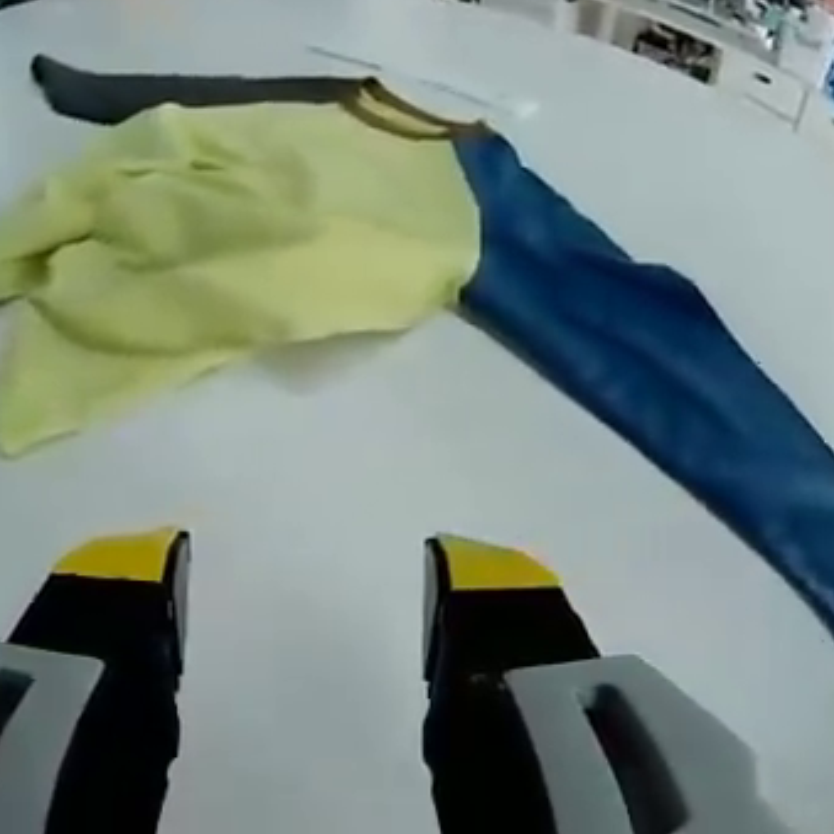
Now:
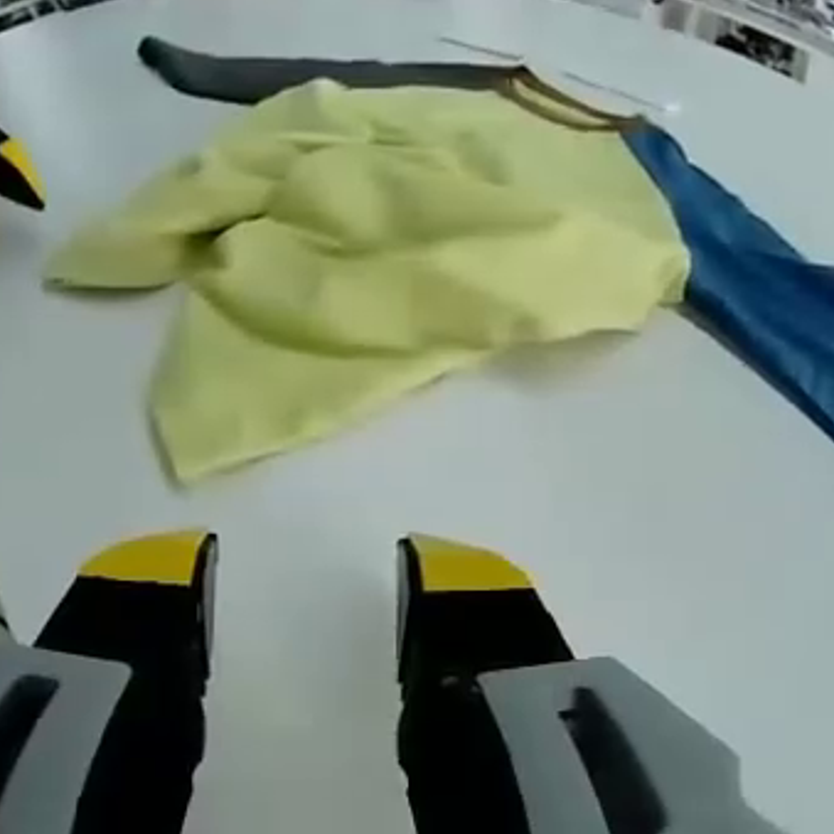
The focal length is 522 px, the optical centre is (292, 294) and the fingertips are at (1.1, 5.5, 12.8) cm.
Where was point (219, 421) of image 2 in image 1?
[33, 408]
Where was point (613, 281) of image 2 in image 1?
[377, 287]
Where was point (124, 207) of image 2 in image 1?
out of view
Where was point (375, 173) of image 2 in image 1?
[175, 199]
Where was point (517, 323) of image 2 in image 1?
[275, 326]
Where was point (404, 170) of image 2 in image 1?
[199, 196]
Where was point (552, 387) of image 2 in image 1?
[316, 382]
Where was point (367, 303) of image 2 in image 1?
[152, 312]
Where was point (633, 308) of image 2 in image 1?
[400, 310]
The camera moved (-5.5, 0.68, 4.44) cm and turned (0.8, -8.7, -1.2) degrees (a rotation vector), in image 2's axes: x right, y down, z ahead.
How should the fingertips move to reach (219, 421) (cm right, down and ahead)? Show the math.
Same point in image 1: (33, 408)
Lens distortion: too large to triangulate
Depth by eye ≈ 16.6 cm
Right of the camera ≈ -2.4 cm
Down from the camera ≈ 4.2 cm
Offset = (right, down, depth) - fingertips = (-2.4, 4.2, 16.6) - (1.1, 5.5, 12.8) = (-3.5, -1.3, 3.8) cm
Between the fingers? no
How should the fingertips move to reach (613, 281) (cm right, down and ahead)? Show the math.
Same point in image 1: (377, 287)
Lens distortion: too large to triangulate
Depth by eye ≈ 18.0 cm
Right of the camera ≈ 12.8 cm
Down from the camera ≈ -0.5 cm
Offset = (right, down, depth) - fingertips = (12.8, -0.5, 18.0) - (1.1, 5.5, 12.8) = (11.7, -6.0, 5.2) cm
Between the fingers? no
